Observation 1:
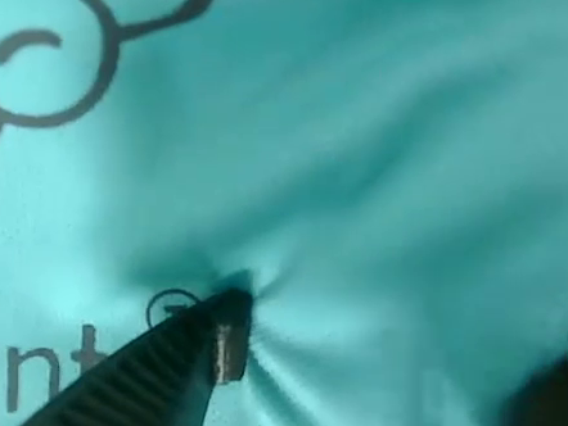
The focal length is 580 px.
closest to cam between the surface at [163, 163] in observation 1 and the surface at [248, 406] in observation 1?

Looks like the surface at [163, 163] in observation 1.

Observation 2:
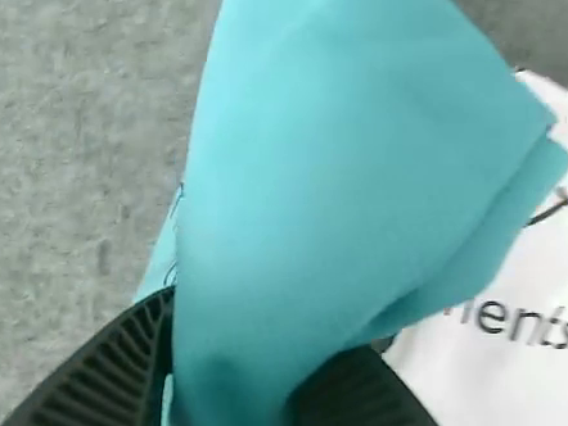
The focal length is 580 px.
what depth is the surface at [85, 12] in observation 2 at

It's roughly 30 centimetres from the lens.

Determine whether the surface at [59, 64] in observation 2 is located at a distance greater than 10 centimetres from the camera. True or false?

True

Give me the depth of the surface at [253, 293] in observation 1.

It's 12 centimetres away.

